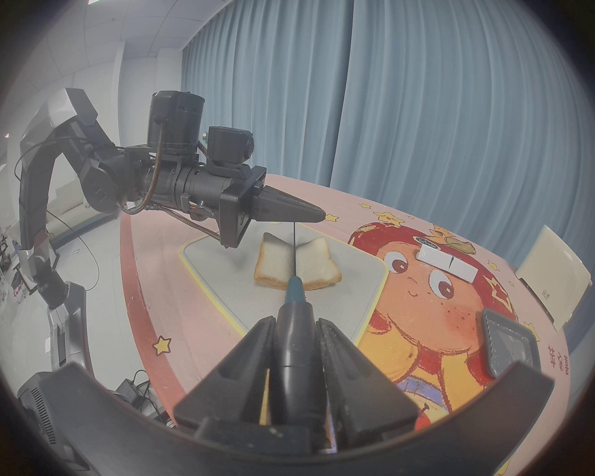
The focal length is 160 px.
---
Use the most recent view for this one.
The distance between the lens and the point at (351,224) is 328 mm.
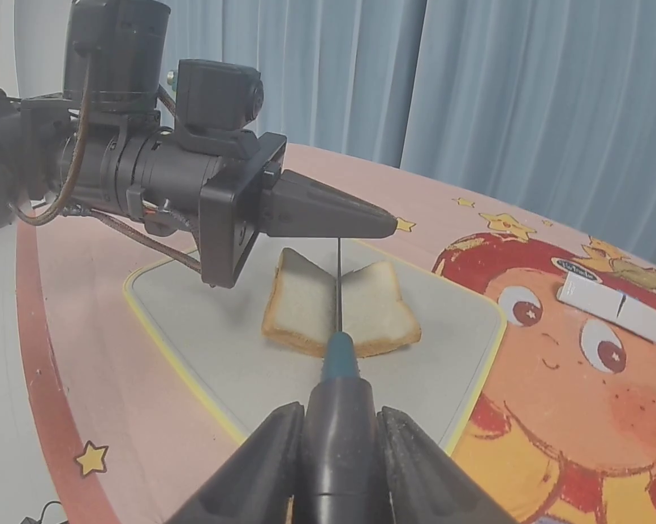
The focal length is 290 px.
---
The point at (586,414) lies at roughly 134 mm from the camera.
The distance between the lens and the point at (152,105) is 140 mm.
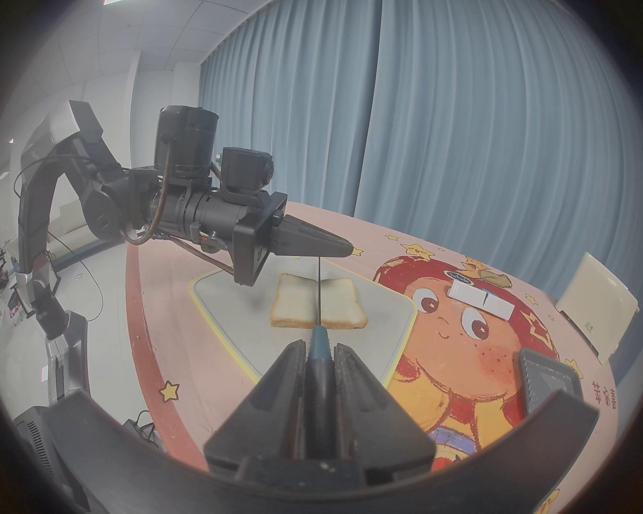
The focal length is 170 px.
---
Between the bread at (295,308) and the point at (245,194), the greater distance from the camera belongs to the bread at (295,308).
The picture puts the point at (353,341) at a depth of 160 mm.
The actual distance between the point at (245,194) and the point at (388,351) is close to 194 mm.
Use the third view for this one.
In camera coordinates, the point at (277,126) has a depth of 1212 mm.
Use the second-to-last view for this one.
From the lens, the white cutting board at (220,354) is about 169 mm away.
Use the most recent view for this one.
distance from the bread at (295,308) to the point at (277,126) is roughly 1573 mm
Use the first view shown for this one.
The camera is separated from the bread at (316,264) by 184 mm.
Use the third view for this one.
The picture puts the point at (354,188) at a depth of 1042 mm.
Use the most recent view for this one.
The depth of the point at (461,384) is 115 mm.
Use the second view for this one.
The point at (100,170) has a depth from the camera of 133 mm.
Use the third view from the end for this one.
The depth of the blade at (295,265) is 191 mm.
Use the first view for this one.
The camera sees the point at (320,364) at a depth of 62 mm.
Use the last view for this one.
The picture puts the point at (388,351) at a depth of 152 mm.
